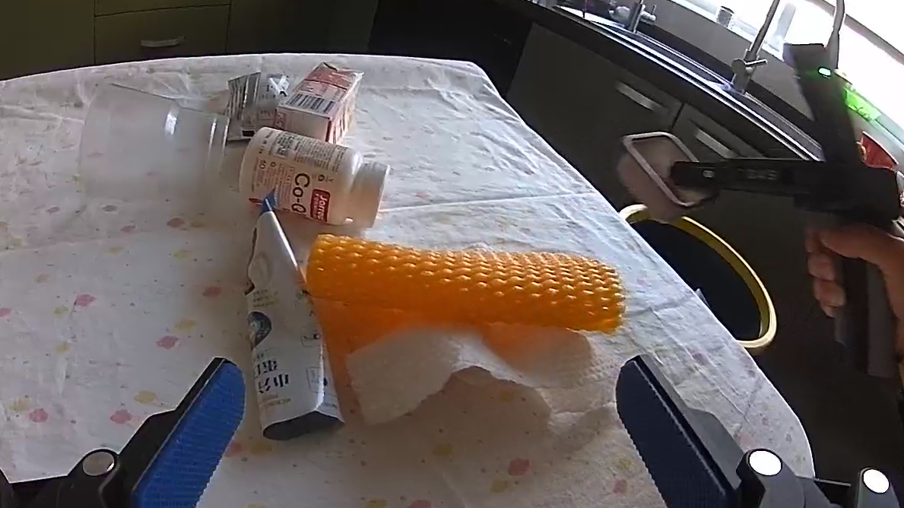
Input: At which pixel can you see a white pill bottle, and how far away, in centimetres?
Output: <312, 185>, 25.5 cm
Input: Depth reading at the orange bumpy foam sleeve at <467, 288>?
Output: 19.3 cm
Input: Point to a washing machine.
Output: not visible
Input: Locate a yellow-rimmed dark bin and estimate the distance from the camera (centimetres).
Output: <760, 300>, 45.5 cm
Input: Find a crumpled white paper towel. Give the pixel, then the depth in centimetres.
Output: <429, 376>, 17.5 cm
